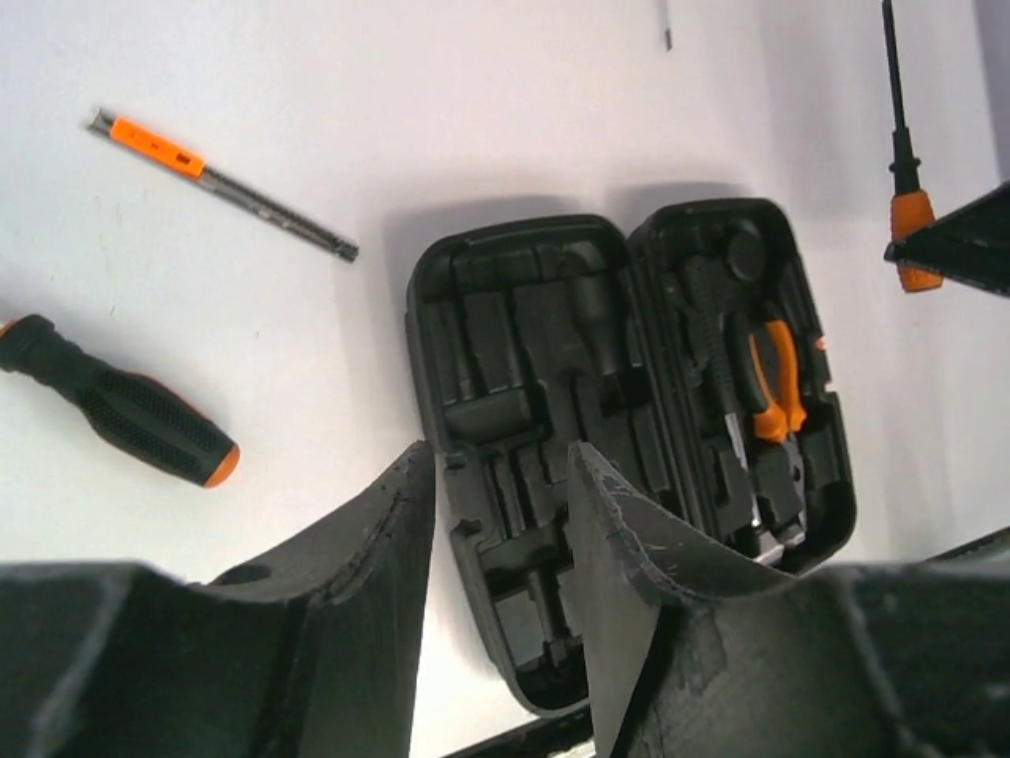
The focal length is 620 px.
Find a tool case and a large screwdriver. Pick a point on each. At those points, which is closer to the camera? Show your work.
Tool case: at (556, 330), depth ≈ 33.9 cm
Large screwdriver: at (134, 414), depth ≈ 23.8 cm
Depths: 23.8 < 33.9
Answer: large screwdriver
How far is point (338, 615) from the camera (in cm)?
6.3
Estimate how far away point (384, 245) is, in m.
0.322
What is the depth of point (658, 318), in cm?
37.0
